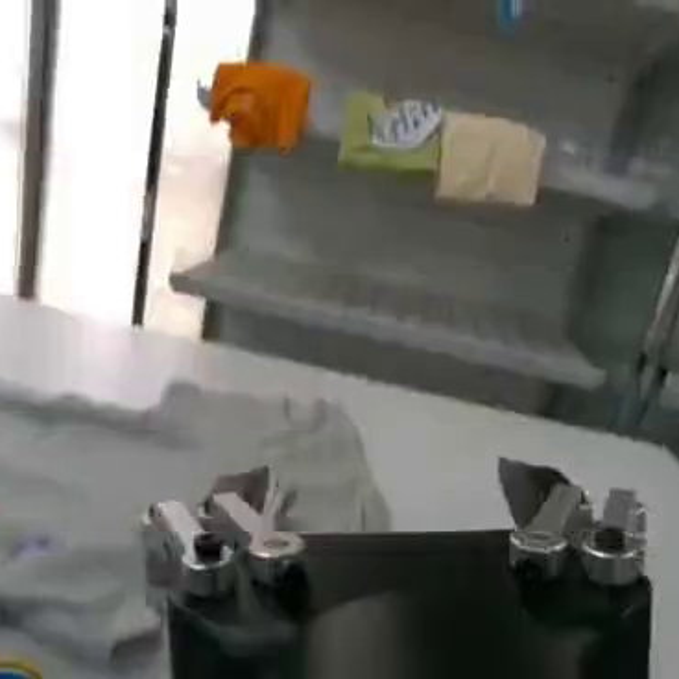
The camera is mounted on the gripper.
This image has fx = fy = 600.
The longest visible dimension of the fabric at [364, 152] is 178 mm.
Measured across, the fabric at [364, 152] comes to 121 mm.
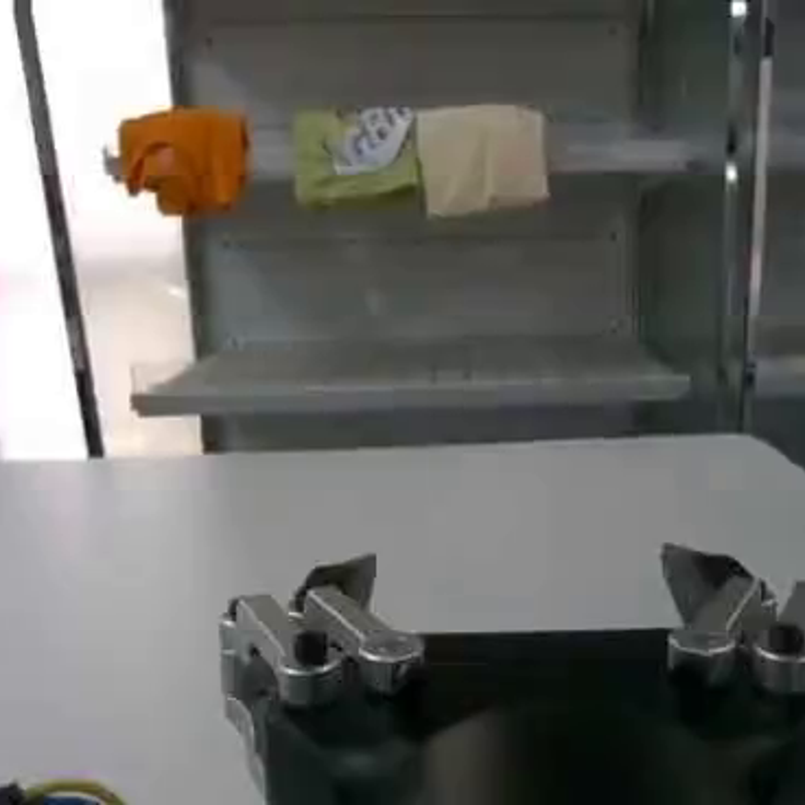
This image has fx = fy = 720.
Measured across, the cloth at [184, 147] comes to 180 mm.
